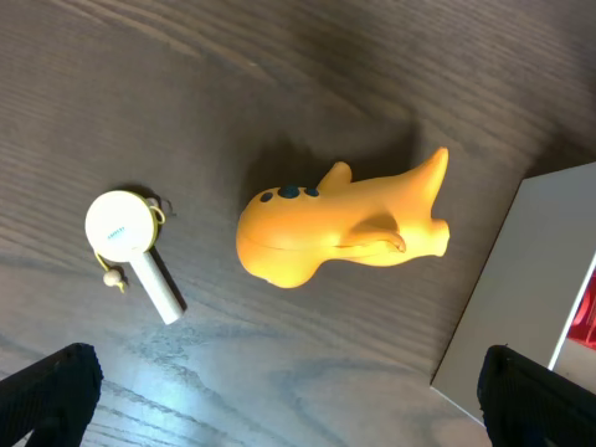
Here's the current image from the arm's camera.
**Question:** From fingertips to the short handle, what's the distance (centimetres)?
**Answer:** About 21.3cm from the short handle.

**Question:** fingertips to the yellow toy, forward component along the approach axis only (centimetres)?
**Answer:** 15.3cm in the pointing direction.

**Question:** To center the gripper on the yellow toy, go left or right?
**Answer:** I'm going with right.

